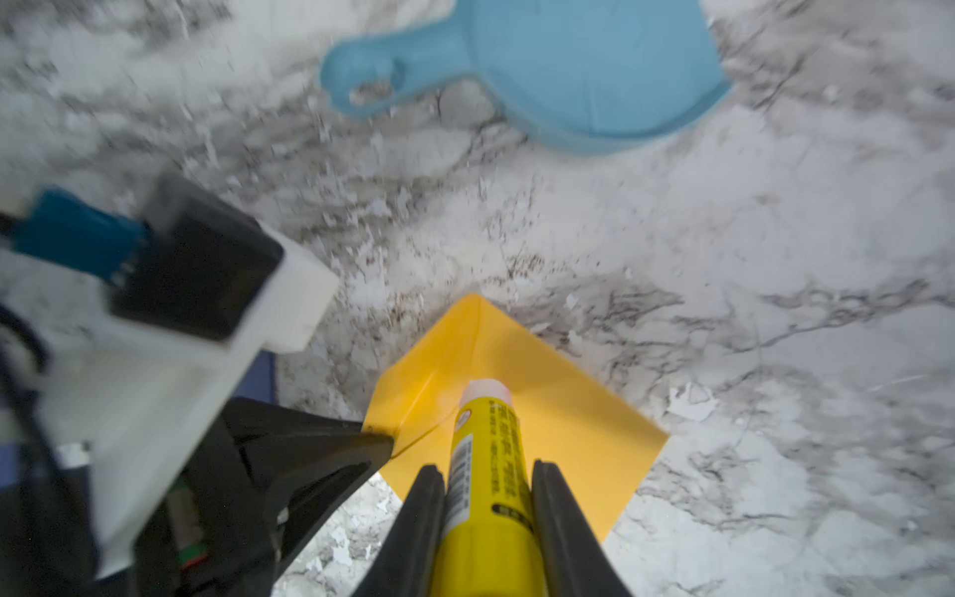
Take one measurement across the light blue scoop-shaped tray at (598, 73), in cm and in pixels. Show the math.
Real size ≈ 21.2 cm
Edge pixels: (320, 76), (724, 76)
Size in the image = 724 − 320 = 404 px
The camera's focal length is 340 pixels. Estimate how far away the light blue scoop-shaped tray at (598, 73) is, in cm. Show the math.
Distance from the camera = focal length × real size / size in the image = 340 × 21.2 / 404 = 17.8 cm
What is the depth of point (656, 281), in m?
0.184
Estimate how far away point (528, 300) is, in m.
0.189
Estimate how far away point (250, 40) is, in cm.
20.4
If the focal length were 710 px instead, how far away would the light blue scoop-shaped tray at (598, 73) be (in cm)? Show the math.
Distance from the camera = focal length × real size / size in the image = 710 × 21.2 / 404 = 37.3 cm
